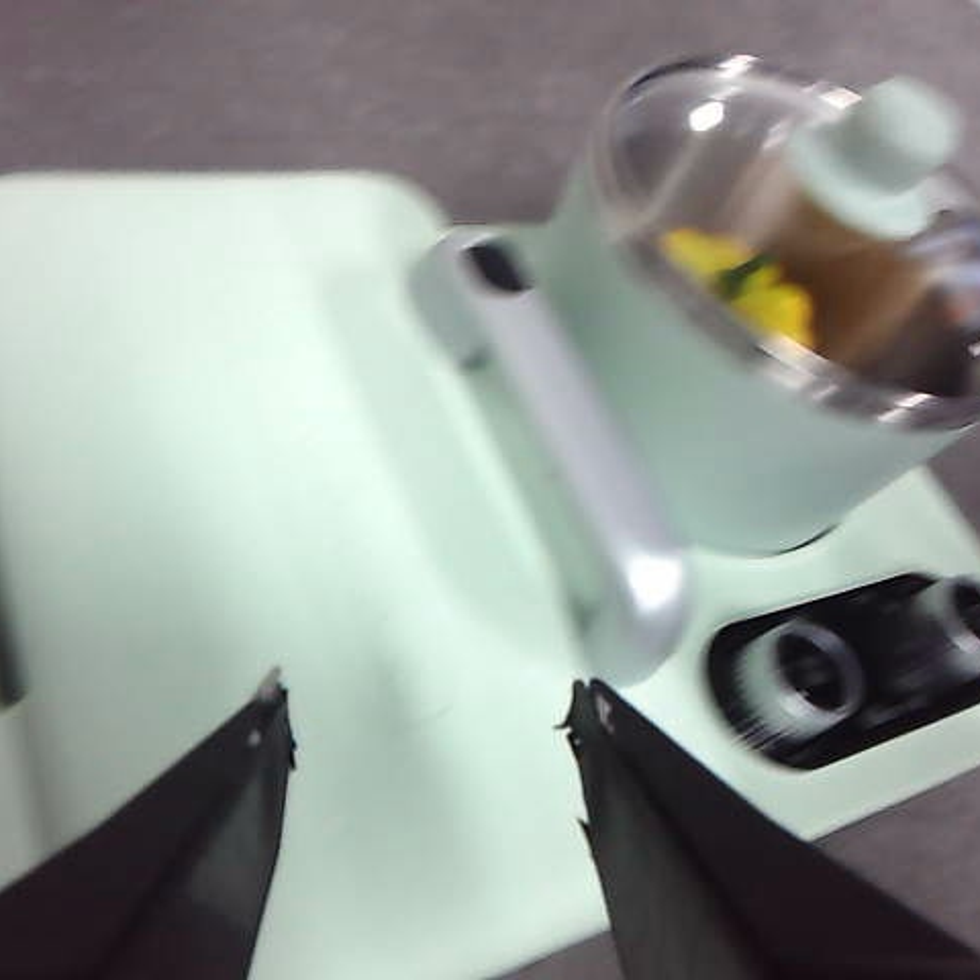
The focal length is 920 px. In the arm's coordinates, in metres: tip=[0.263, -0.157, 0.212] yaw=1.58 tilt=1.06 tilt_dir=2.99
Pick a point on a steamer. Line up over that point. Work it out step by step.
Steamer: pixel (727, 437)
Where the gripper would land: (313, 912)
Offset right in the picture ≈ 0.111 m
Offset up in the picture ≈ 0.137 m
Picture right, in the arm's axes = (cos(yaw), sin(yaw)) = (cos(1.58), sin(1.58)) = (-0.009, 1.000)
Picture up, in the arm's axes = (-sin(yaw), cos(yaw)) = (-1.000, -0.009)
Move = offset right × picture right + offset up × picture up = 0.111 × (-0.009, 1.000) + 0.137 × (-1.000, -0.009) = (-0.138, 0.110) m
Target = tip + move = (0.263, -0.157) + (-0.138, 0.110) = (0.125, -0.047) m
Distance to move = √((-0.138)² + 0.110²) = 0.176 m
Lined up before moving (within 0.02 m)? 0.176 ≥ 0.02, so no
